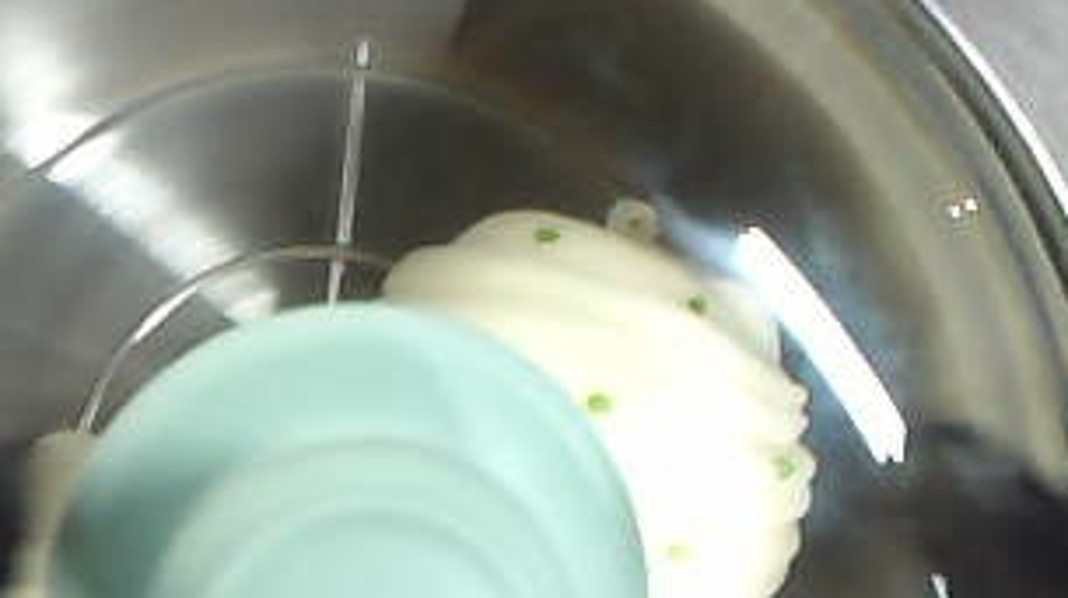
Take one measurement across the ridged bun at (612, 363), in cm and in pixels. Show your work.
Real size: about 5.0 cm
Opposite edges: (503, 213), (776, 589)
Size in the image = sqrt((776 - 503)^2 + (589 - 213)^2) = 465 px
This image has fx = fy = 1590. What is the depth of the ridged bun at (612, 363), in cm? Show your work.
Distance from the camera = focal length * real size / size in the image = 1590 * 5.0 / 465 = 17.1 cm
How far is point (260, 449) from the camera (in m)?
0.113
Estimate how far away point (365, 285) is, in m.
0.187
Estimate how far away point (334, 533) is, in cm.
10.5
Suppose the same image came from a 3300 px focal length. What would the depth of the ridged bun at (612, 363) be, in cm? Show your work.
Distance from the camera = focal length * real size / size in the image = 3300 * 5.0 / 465 = 35.5 cm
